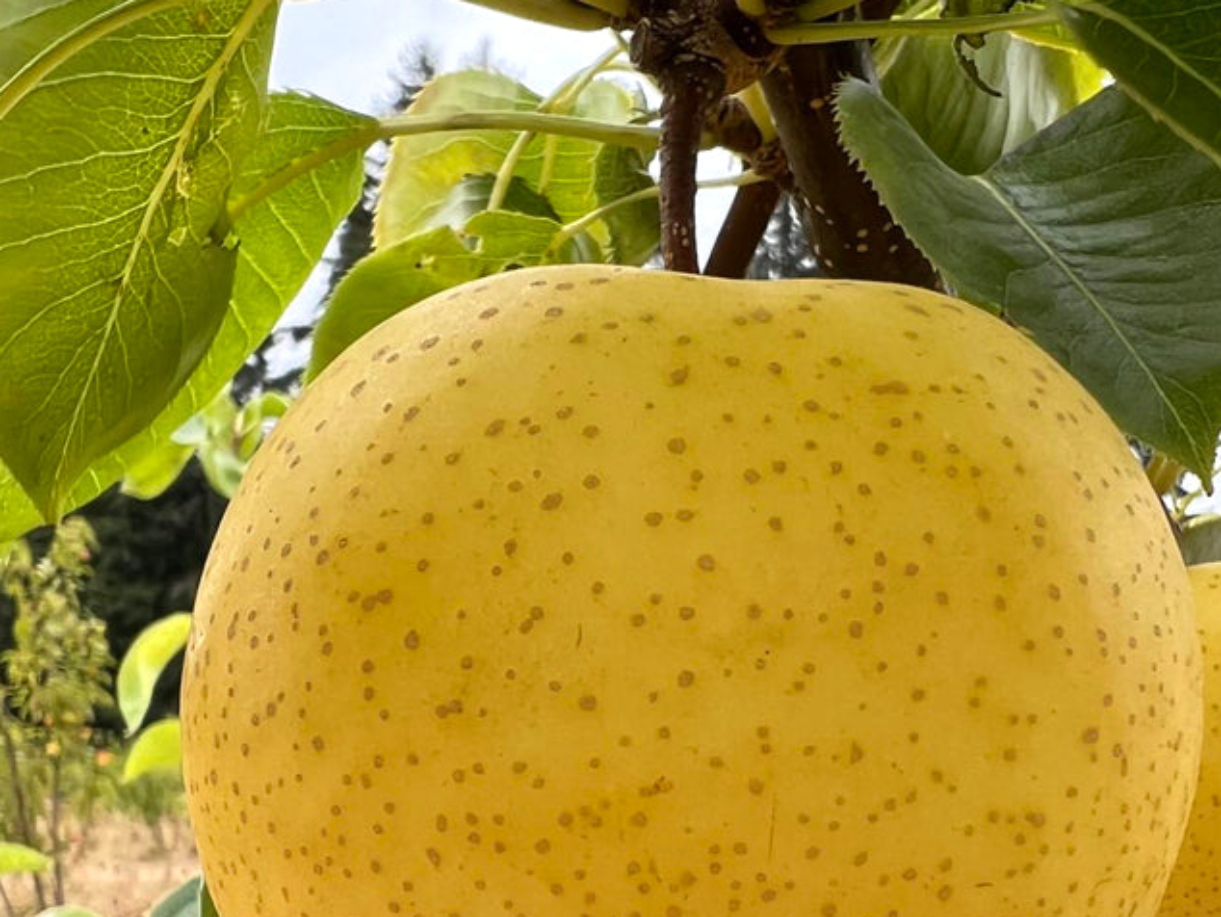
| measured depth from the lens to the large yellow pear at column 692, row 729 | 22 cm |
